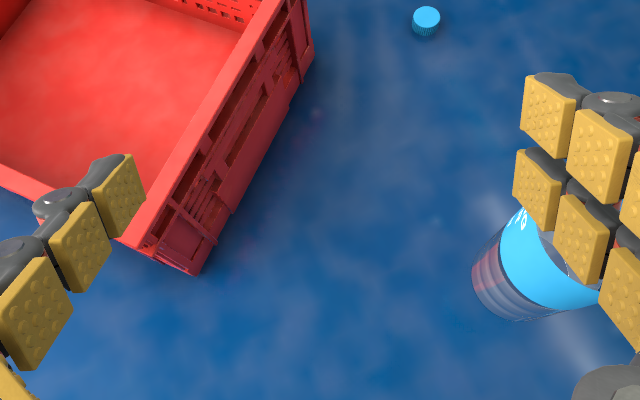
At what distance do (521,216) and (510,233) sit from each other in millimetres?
23

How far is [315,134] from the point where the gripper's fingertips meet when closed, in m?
0.413

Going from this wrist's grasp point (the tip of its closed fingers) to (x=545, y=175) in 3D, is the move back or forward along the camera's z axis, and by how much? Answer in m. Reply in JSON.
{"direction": "back", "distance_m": 0.019}

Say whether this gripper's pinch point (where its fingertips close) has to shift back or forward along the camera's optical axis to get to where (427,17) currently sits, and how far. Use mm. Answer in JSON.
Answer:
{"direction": "forward", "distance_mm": 434}

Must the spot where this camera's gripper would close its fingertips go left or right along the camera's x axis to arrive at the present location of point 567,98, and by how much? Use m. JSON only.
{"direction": "right", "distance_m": 0.067}

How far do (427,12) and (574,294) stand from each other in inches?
16.22

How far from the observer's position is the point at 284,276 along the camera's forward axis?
1.709 feet

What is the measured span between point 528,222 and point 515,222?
35mm

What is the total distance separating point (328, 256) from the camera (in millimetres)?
525

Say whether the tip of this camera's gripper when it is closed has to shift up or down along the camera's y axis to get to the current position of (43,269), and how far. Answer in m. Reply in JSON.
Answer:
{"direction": "down", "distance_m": 0.032}

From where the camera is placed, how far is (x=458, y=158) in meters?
0.553

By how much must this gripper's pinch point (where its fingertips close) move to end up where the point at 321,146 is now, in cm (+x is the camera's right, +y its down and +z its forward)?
(0.0, -4.8, 40.2)

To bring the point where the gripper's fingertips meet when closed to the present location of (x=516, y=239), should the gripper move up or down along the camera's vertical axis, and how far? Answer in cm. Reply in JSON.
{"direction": "down", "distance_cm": 4.5}

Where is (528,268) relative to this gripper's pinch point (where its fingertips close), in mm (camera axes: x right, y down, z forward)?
(150, 65, 181)

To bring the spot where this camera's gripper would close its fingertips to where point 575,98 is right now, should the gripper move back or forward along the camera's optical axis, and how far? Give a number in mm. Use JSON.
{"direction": "back", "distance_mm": 36}

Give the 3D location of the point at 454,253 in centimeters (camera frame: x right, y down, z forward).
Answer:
(14.5, 5.8, 51.7)

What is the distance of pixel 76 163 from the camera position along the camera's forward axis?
57.1 cm

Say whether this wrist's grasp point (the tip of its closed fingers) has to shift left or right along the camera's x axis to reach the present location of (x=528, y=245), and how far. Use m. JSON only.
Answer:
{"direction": "right", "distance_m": 0.145}

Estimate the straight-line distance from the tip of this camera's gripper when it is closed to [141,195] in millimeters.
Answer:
67

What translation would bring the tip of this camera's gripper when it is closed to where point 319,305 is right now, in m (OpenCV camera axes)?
(-0.003, 0.127, 0.340)
